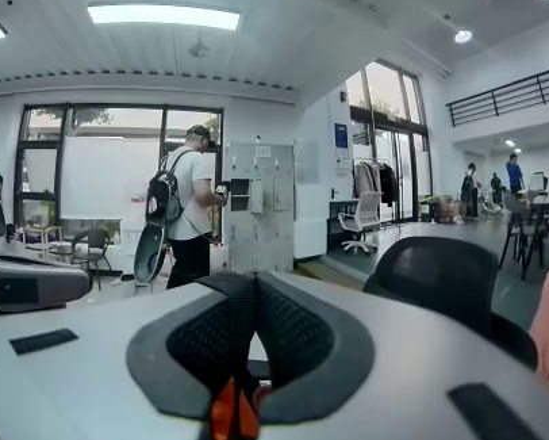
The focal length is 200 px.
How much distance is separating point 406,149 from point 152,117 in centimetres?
603.9

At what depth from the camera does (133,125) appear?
8.482 feet

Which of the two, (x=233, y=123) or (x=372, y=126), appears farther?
(x=372, y=126)

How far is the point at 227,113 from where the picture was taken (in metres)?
2.928

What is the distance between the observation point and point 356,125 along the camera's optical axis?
4.225 metres

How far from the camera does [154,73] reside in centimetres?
220.2

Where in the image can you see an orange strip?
[227,417]

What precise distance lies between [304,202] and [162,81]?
2816 mm

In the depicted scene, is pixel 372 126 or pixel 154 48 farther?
pixel 372 126

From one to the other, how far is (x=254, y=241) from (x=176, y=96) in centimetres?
258.0

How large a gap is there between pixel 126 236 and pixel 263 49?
2.923 metres

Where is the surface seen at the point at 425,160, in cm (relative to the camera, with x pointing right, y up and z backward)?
(456.4, 155.8, -526.7)

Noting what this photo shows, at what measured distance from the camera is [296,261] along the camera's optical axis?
122.11 inches

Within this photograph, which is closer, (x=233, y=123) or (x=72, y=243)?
(x=72, y=243)

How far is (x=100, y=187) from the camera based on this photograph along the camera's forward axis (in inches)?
100.74

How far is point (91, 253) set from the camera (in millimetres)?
2256

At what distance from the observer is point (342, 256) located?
300.3 centimetres

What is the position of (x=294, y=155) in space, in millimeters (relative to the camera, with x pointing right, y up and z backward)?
(302, 948, -2904)
